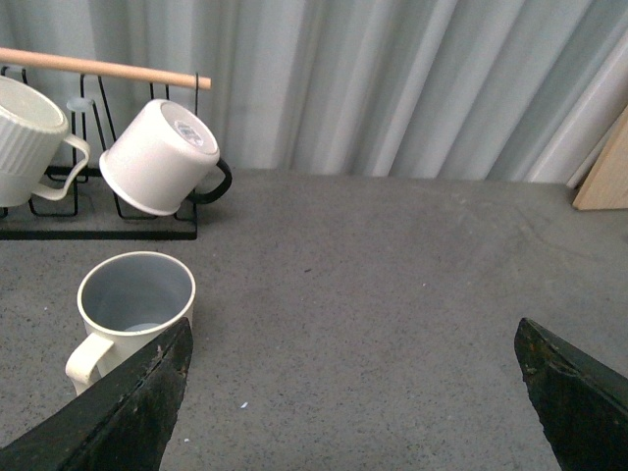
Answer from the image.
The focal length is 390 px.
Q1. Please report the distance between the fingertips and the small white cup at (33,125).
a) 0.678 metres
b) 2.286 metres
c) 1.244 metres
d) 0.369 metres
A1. d)

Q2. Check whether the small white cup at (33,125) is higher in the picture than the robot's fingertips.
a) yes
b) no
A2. a)

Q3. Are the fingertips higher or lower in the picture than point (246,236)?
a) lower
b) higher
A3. a)

